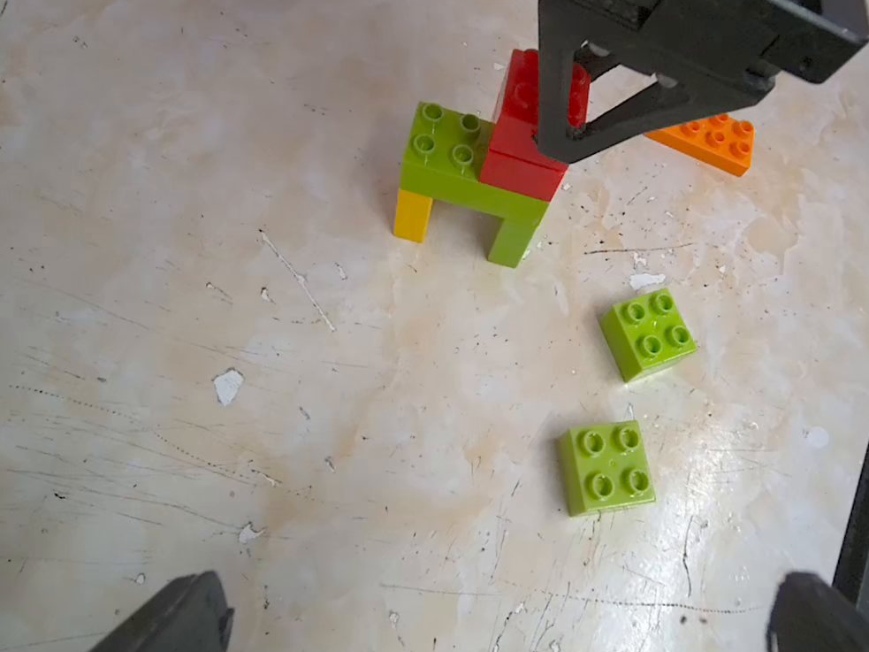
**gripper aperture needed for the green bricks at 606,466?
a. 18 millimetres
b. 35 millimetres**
b.

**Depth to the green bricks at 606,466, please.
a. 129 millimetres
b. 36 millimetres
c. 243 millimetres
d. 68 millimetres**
c.

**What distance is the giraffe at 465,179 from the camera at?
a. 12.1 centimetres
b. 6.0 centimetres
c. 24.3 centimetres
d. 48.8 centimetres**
c.

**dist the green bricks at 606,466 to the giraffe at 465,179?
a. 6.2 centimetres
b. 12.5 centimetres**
b.

